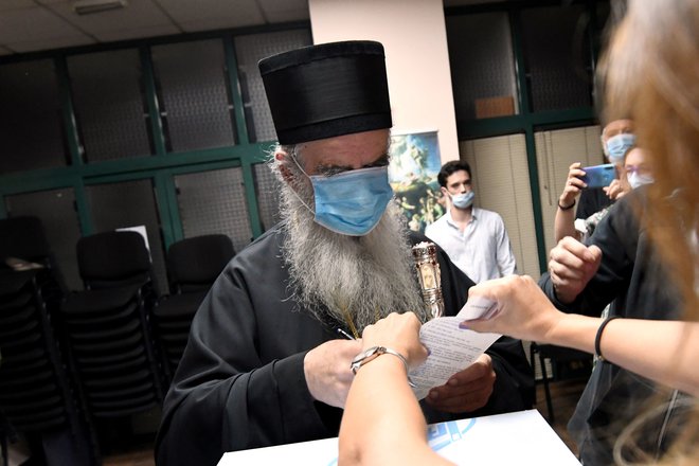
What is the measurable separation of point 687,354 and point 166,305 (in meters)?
3.82

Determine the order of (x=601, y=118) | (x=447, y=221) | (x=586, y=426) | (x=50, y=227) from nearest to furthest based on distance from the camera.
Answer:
(x=601, y=118)
(x=586, y=426)
(x=447, y=221)
(x=50, y=227)

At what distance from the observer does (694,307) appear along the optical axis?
0.57m

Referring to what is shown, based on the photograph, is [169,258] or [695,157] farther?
[169,258]

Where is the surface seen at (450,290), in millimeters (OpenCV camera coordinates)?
(289, 165, 1458)

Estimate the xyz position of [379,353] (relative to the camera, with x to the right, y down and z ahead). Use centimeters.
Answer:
(4, 17, 71)

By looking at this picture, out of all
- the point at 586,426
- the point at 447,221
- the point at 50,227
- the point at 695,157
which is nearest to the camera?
the point at 695,157

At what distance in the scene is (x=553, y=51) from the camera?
200 inches

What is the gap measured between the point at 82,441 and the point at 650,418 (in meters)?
4.04

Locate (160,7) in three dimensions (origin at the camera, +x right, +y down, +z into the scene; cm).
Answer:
(-150, -179, 406)

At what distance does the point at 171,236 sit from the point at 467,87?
3.21 m

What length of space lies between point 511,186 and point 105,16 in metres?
3.86

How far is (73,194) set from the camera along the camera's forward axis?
15.8 ft

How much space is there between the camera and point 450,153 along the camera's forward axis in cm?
440

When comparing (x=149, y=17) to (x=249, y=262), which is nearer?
(x=249, y=262)

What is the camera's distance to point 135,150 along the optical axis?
4.84m

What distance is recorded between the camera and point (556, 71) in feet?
16.7

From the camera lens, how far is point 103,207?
15.9 feet

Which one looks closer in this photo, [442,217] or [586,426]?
[586,426]

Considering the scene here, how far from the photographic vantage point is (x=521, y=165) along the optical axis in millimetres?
4992

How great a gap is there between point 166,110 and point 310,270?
4031 millimetres

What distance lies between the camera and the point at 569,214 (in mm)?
2328

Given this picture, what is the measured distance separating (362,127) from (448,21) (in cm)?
396
